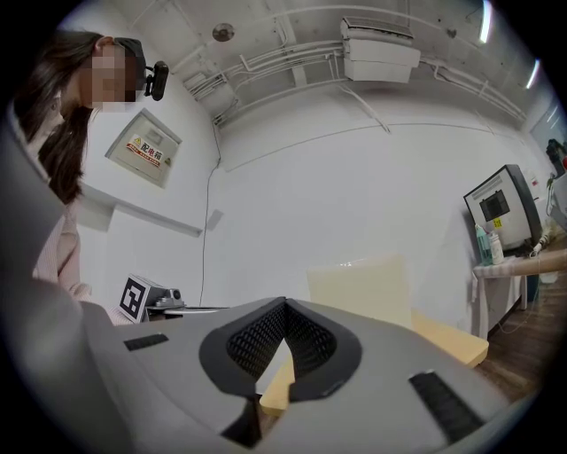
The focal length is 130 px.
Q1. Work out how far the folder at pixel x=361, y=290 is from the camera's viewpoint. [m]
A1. 0.263

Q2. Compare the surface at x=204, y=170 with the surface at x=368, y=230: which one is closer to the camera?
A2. surface at x=368, y=230

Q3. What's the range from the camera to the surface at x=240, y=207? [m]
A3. 1.033

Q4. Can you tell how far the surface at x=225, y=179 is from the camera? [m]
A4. 1.152

